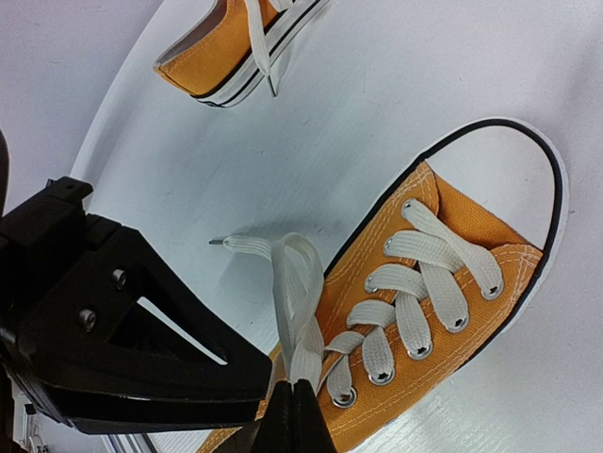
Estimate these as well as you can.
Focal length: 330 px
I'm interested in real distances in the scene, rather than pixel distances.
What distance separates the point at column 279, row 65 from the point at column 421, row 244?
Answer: About 19.4 centimetres
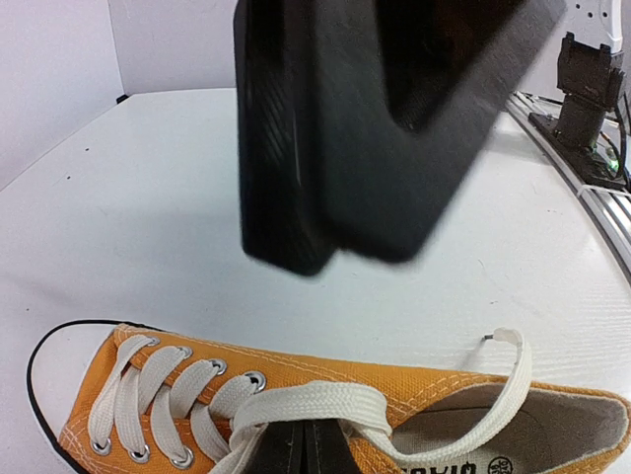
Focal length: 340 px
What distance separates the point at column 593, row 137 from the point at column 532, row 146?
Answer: About 8.9 centimetres
